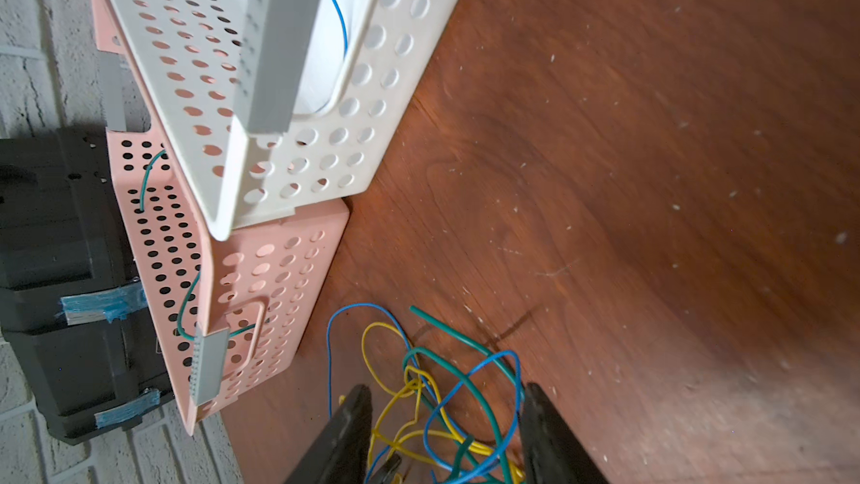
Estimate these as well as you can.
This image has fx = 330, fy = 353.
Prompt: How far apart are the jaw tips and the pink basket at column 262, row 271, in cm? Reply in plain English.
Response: Straight-line range from the fingertips to the pink basket at column 262, row 271: 13.2 cm.

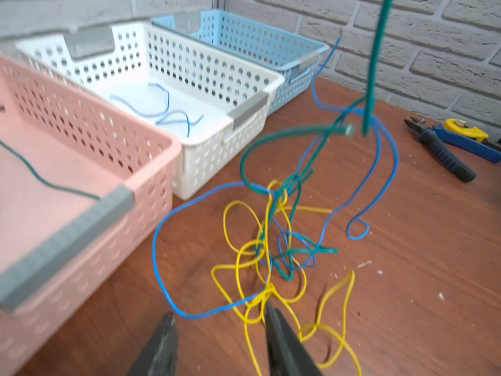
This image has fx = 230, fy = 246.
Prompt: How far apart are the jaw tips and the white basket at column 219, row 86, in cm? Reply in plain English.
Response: Straight-line range from the fingertips to the white basket at column 219, row 86: 35.0 cm.

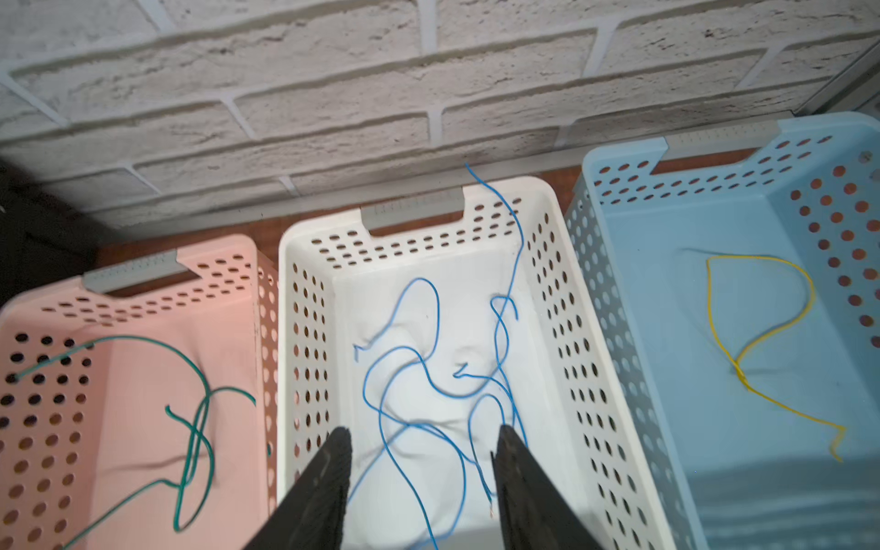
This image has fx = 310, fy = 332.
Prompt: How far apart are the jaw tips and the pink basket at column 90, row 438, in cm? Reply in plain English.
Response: Straight-line range from the fingertips to the pink basket at column 90, row 438: 34.7 cm.

